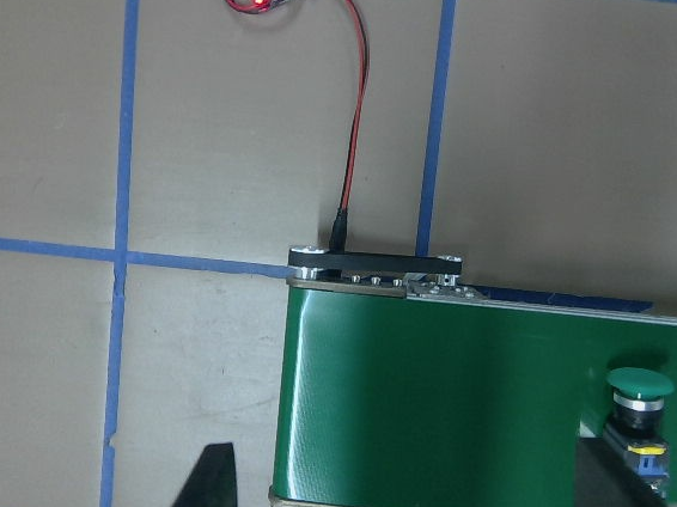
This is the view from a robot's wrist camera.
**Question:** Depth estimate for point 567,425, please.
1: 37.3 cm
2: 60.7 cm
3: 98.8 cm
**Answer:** 1

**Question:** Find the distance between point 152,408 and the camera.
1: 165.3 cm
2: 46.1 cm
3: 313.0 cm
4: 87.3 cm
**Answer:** 2

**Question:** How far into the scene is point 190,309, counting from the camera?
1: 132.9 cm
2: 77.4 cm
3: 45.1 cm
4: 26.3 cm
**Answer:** 3

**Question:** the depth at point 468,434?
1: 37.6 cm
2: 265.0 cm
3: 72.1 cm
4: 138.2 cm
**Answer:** 1

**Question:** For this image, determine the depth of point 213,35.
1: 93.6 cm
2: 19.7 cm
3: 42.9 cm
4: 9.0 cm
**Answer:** 3

